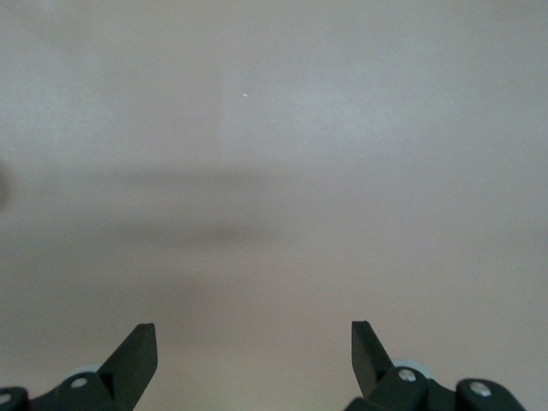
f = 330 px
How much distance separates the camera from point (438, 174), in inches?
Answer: 22.3in.
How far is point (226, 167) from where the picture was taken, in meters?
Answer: 0.571m.
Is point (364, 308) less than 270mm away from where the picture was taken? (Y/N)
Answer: N.
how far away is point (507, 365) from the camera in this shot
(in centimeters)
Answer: 63.1cm.
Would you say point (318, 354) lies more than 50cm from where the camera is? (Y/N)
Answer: Y.
